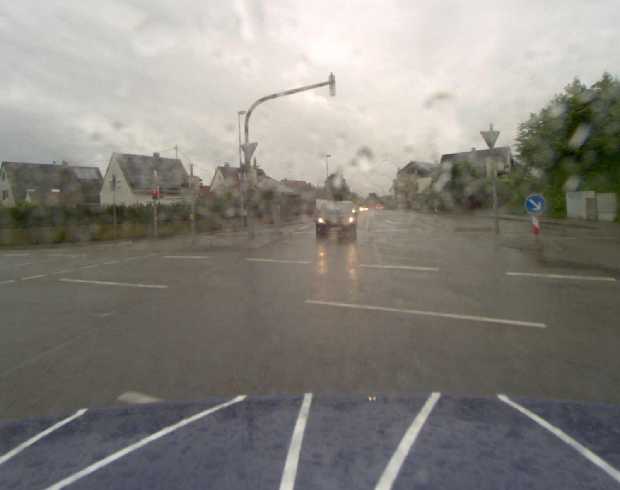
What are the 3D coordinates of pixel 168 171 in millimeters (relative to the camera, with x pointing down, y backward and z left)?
(-9582, -47599, 18280)

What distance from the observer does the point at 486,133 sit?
13.9 m

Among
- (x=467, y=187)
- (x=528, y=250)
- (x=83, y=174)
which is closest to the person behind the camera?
(x=528, y=250)

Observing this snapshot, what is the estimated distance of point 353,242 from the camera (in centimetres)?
1419

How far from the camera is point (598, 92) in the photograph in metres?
25.3

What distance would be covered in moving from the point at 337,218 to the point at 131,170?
36.5 meters

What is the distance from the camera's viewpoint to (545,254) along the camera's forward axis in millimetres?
10247

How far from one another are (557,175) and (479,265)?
2355cm

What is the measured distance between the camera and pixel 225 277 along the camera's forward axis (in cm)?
836

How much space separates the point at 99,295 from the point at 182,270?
94.3 inches

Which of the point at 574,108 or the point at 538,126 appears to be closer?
the point at 574,108

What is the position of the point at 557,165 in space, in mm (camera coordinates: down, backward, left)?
(-5993, -27772, -18483)

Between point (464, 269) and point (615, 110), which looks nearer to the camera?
point (464, 269)

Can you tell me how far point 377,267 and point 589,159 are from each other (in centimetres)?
2432

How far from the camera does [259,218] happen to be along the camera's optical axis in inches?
1073

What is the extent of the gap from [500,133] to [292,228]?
487 inches

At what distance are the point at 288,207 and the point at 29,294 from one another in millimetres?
23219

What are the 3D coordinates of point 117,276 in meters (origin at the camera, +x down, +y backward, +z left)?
(0.72, -9.08, 4.59)

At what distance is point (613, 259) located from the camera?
9.38m

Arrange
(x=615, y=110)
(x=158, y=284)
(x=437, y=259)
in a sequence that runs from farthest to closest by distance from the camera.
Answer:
(x=615, y=110)
(x=437, y=259)
(x=158, y=284)

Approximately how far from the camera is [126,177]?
141ft

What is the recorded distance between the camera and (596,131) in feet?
78.7

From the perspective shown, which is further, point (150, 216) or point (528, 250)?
point (150, 216)
